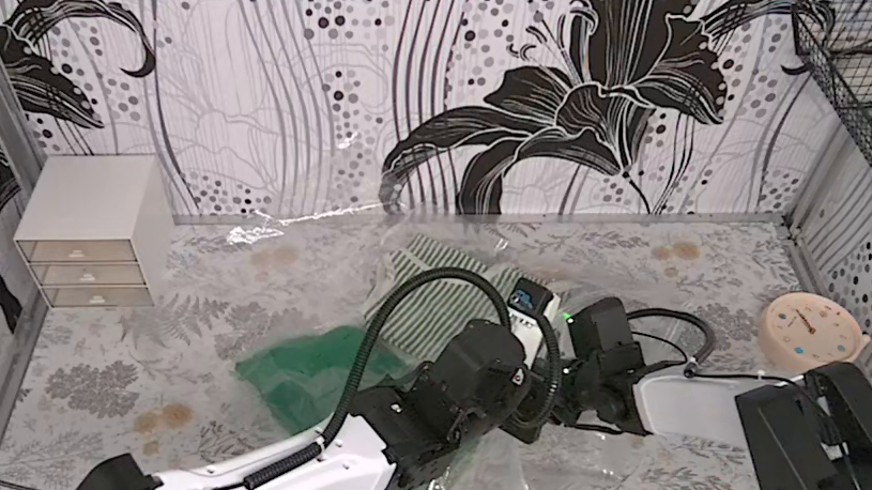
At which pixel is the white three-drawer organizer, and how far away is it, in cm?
(93, 230), 102.5 cm
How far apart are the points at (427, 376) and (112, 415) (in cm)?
54.9
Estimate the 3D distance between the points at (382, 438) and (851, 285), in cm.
88.9
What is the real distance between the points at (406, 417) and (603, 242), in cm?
69.0
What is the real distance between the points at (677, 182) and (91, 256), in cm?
88.1
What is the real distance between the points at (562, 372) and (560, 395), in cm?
2.6
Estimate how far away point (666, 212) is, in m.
1.274
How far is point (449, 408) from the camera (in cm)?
62.7
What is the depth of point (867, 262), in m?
1.107
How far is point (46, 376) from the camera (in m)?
1.056
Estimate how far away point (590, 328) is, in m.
0.834
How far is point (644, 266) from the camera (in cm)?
117.3
